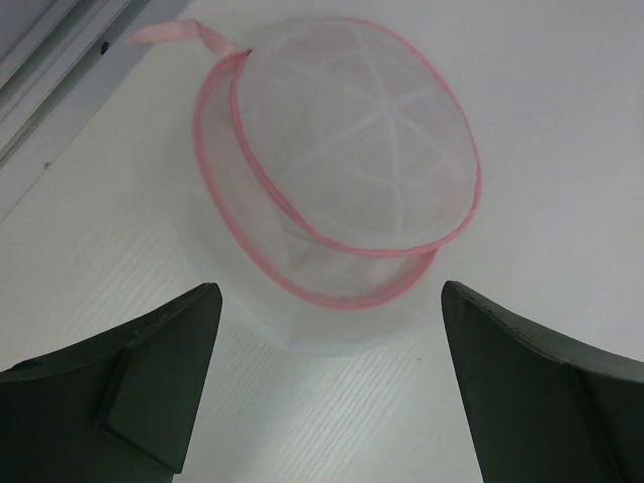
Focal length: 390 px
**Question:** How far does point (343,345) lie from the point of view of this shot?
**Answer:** 270 millimeters

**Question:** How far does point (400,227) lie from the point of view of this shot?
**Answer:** 276 millimeters

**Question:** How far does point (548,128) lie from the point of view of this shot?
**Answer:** 299 millimeters

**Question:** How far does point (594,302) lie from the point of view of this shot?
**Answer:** 315 millimeters

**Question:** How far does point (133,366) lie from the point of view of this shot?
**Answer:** 85 millimeters

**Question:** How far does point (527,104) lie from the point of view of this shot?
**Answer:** 295 millimeters

